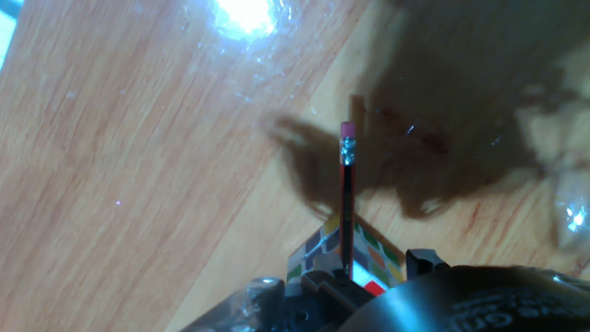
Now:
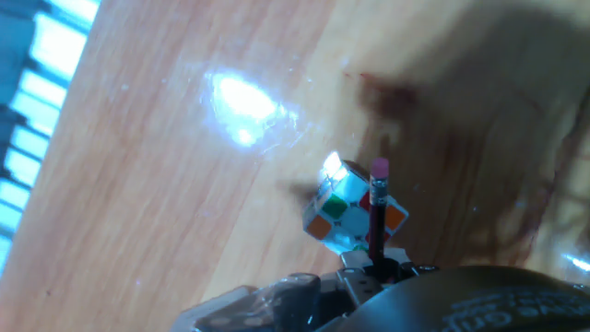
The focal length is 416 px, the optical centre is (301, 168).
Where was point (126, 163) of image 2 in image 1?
[75, 184]
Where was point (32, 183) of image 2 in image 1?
out of view
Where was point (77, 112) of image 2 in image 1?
[10, 117]
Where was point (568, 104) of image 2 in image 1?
out of view
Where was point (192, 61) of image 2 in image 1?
[160, 70]
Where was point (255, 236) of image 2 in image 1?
[229, 277]
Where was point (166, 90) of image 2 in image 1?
[125, 103]
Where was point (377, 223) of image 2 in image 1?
moved
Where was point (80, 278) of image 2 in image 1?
[25, 298]
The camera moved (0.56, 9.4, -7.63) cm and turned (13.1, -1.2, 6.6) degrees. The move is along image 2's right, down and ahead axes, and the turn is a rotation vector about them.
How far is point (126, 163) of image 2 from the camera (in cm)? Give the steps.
Match in image 1: (75, 184)
Lens distortion: small
Corrected for the turn = (75, 184) rotated by (-13.1, 1.2, -6.6) degrees = (86, 308)
Shift in y = 308 − 163 = 145 px
Pixels from centre = 308 − 168 = 140 px
Depth = (focal length × move down − pixels from centre × move ahead) / shift = (416 × 9.4 − 140 × (-7.63)) / 145 = (3910.4 − (-1068.2)) / 145 = 4978.6 / 145 = 34.3 cm
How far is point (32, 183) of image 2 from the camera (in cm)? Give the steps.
Match in image 1: out of view, so can't triangulate
Estimated depth ≈ 34.9 cm
